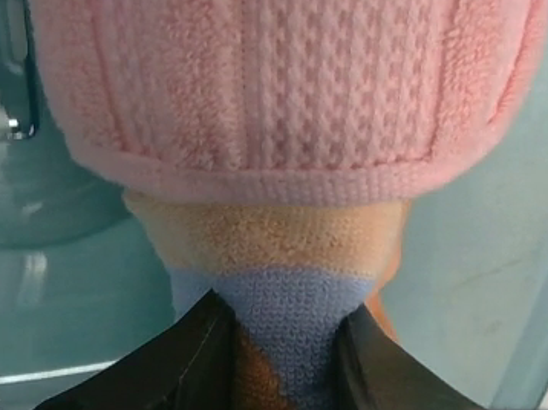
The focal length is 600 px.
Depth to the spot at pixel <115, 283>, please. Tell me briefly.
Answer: Approximately 19 cm.
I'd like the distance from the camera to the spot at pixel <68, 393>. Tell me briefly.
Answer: Its depth is about 8 cm.
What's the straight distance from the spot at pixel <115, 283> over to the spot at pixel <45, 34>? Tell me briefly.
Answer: Around 10 cm, point to point.
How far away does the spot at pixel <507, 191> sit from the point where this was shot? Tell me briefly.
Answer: The camera is 22 cm from the spot at pixel <507, 191>.
